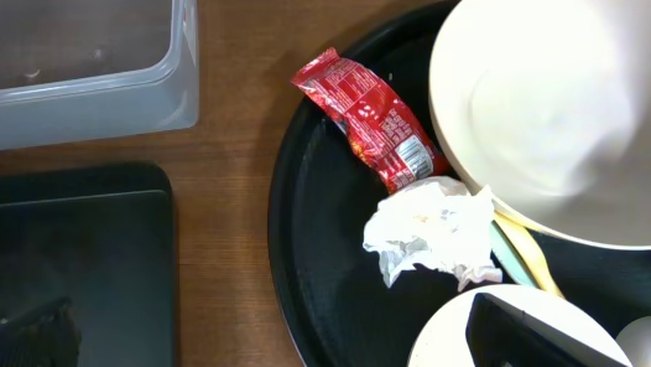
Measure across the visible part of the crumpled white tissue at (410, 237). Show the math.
True size ≈ 8.3 cm
Edges: (362, 244), (493, 227)
Size in the image = √((493 - 362)² + (244 - 227)²) = 132 px
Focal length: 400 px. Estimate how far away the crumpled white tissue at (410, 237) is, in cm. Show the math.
Distance = focal length · true size / size in the image = 400 · 8.3 / 132 = 25.2 cm
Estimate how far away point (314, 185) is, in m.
0.29
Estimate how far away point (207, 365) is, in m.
0.26
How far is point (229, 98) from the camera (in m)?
0.33
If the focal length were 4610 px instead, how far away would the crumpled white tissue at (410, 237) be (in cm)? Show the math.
Distance = focal length · true size / size in the image = 4610 · 8.3 / 132 = 289.9 cm
